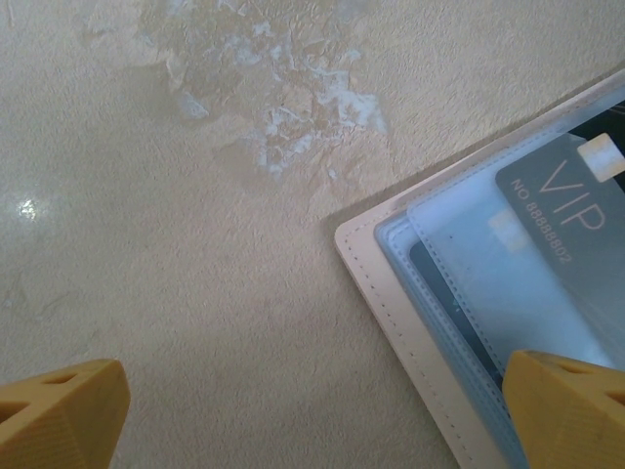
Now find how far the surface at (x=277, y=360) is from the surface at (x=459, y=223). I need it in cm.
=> 6.4 centimeters.
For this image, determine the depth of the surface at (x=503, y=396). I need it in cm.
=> 10.0 centimeters.
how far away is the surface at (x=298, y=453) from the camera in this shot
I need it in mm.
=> 108 millimeters.
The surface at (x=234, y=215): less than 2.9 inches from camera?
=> No.
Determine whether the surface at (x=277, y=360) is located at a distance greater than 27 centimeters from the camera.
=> No.
